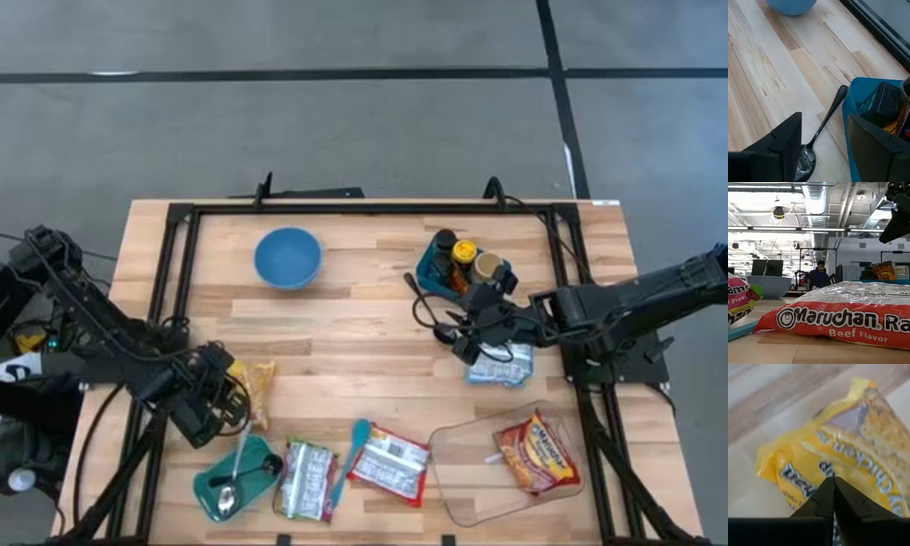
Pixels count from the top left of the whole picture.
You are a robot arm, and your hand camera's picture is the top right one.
The up/down move of the end effector in its own frame that lines it up with the spoon near (822, 123) is 9 cm down.
